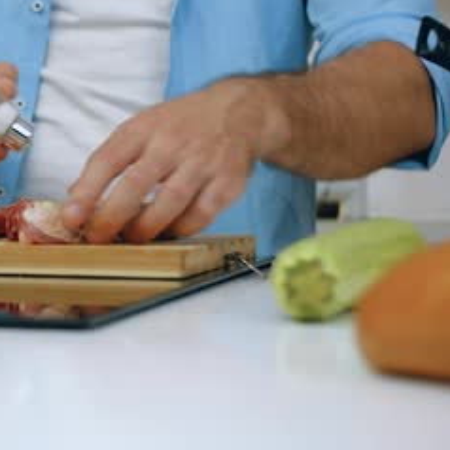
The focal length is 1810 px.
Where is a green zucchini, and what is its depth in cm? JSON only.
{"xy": [339, 265], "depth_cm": 106.2}
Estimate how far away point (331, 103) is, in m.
1.637
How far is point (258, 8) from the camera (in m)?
1.889
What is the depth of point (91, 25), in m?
1.891
